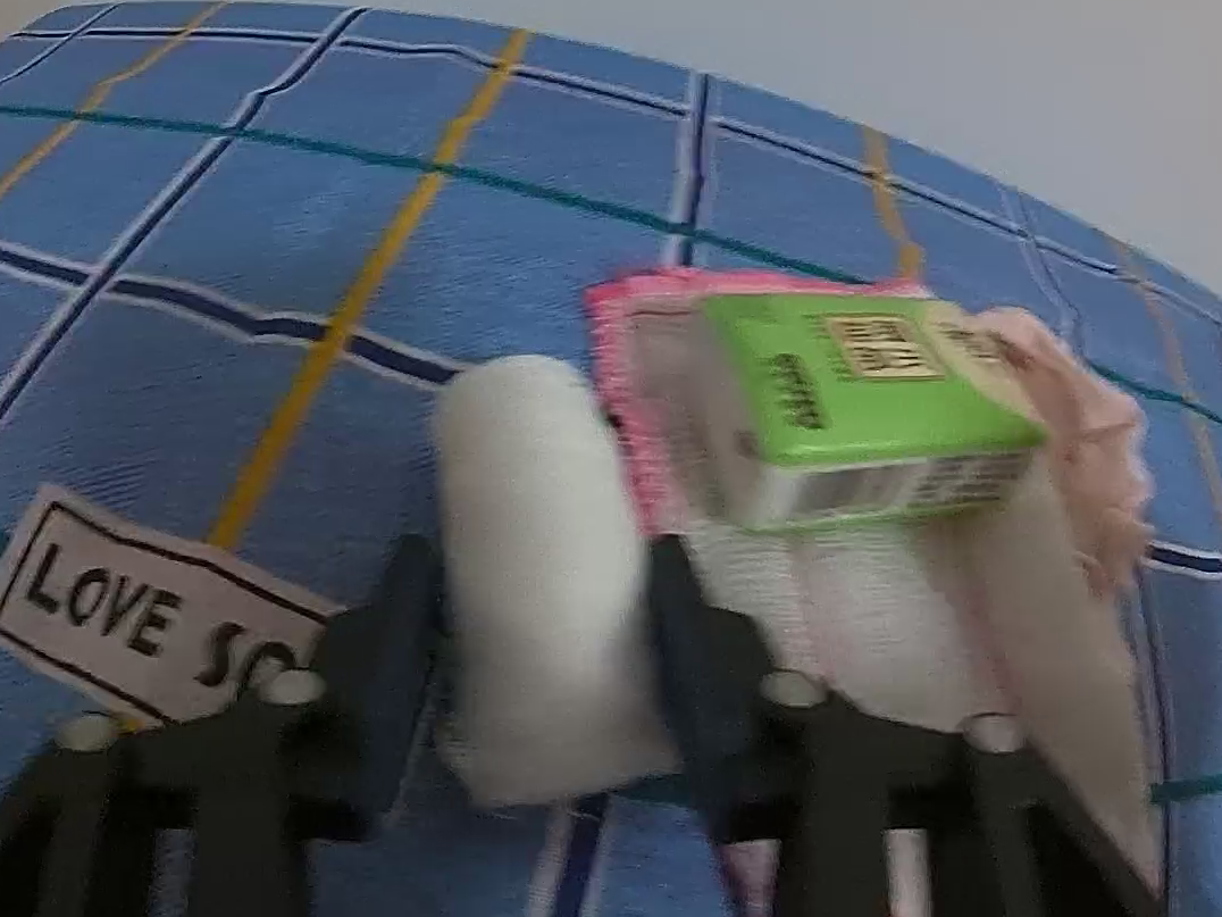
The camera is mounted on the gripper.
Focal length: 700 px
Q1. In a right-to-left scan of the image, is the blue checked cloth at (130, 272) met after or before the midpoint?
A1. After.

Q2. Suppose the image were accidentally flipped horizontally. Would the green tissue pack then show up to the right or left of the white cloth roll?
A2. Left.

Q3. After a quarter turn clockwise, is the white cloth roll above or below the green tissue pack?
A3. Above.

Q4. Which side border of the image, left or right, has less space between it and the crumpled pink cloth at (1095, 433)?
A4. Right.

